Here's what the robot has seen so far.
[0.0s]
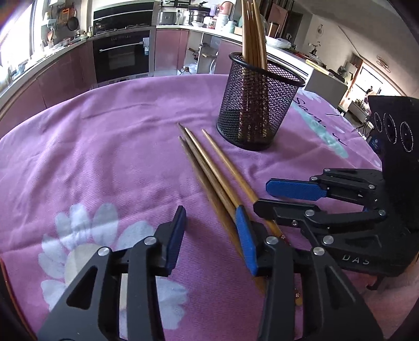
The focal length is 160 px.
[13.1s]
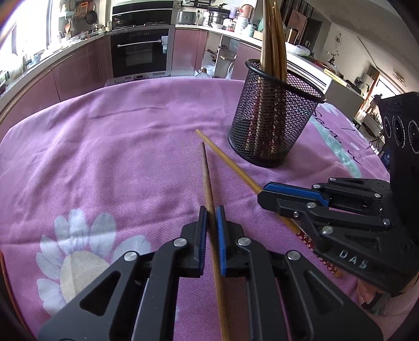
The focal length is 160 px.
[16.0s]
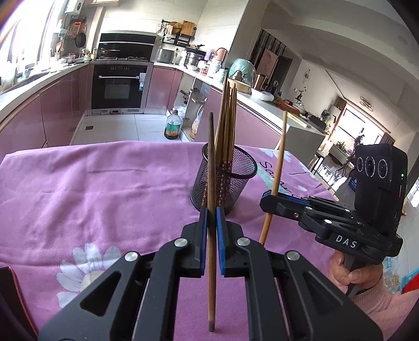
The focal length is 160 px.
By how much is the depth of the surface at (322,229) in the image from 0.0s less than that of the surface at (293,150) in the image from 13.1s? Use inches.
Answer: 4.8 in
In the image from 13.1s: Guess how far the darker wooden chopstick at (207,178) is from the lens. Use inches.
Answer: 5.8 in
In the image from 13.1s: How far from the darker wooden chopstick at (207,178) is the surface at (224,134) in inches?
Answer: 2.8 in
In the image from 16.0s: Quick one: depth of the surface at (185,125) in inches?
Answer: 70.7 in
